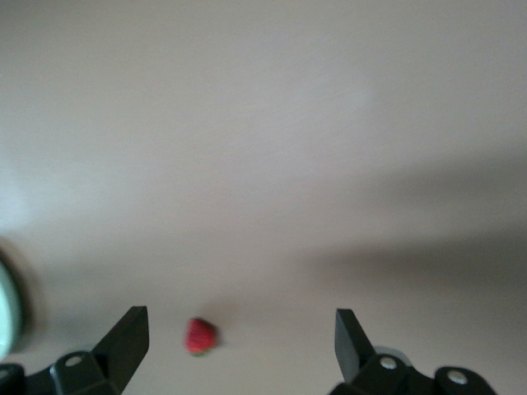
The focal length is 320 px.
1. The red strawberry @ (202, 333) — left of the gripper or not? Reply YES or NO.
YES
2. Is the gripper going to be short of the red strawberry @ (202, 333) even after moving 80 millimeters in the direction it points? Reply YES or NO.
YES
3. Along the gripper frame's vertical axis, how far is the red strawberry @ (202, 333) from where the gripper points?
down by 101 millimeters
